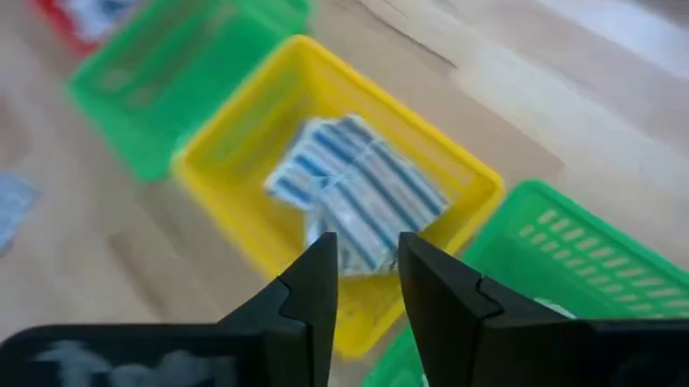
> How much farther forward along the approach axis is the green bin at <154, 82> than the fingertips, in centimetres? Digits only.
19.7
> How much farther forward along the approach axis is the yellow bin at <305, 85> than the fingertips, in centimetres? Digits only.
15.2
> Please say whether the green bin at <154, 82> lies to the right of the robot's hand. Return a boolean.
false
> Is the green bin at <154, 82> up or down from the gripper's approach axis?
up
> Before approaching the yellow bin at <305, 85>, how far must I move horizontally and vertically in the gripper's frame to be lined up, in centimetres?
left by 3.7, up by 4.0
